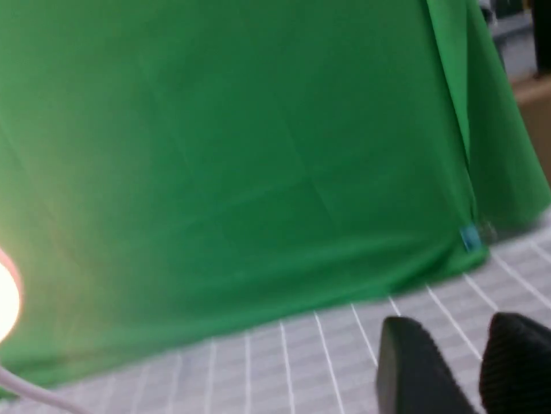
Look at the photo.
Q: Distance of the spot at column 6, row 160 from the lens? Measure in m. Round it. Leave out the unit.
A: 0.60
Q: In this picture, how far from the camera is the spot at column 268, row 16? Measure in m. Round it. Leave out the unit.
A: 0.57
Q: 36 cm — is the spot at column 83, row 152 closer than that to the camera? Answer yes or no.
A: no
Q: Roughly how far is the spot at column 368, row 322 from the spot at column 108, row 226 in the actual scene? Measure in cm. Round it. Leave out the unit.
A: 34
